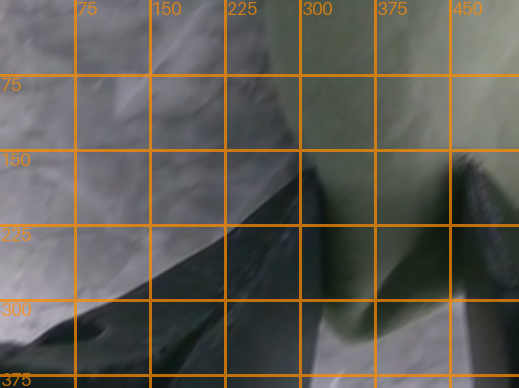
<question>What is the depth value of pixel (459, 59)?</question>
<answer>138 mm</answer>
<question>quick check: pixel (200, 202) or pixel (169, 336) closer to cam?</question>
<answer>Pixel (169, 336)</answer>
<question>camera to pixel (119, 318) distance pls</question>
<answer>87 mm</answer>
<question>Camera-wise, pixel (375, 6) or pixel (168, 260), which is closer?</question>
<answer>Pixel (375, 6)</answer>
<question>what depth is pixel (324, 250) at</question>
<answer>152 mm</answer>
